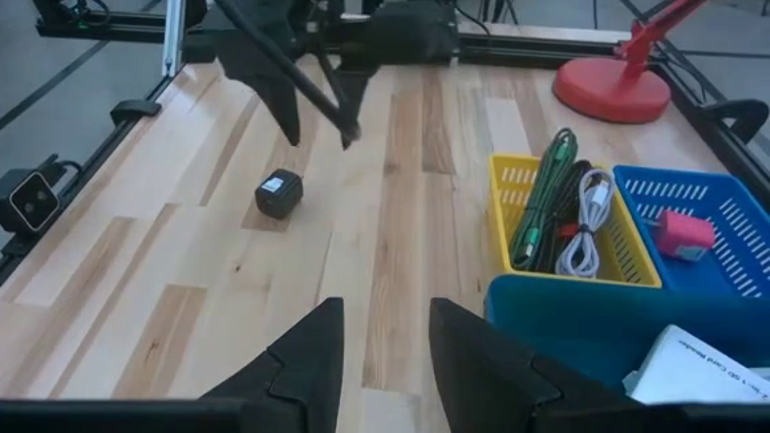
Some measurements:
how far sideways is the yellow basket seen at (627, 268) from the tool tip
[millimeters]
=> That's 213 mm to the right.
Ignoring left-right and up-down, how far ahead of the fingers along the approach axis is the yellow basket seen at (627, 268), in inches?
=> Approx. 8.6 in.
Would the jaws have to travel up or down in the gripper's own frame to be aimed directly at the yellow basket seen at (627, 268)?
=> It's down.
